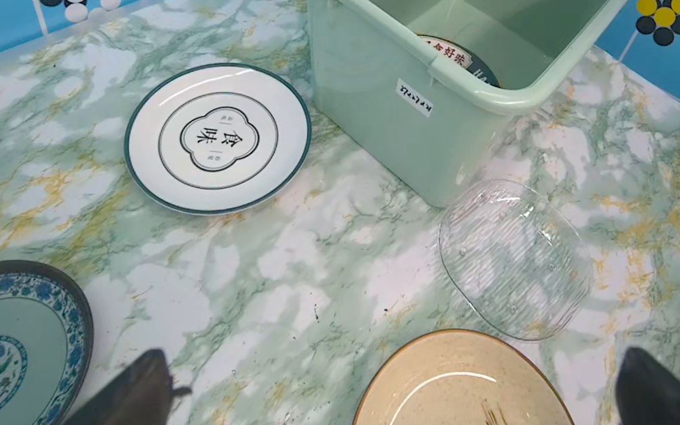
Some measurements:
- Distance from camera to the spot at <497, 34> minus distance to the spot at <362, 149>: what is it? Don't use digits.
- Ten centimetres
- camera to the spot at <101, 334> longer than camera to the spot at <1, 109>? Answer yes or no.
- No
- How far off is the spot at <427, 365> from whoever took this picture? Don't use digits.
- Forty centimetres
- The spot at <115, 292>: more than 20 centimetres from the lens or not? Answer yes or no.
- Yes
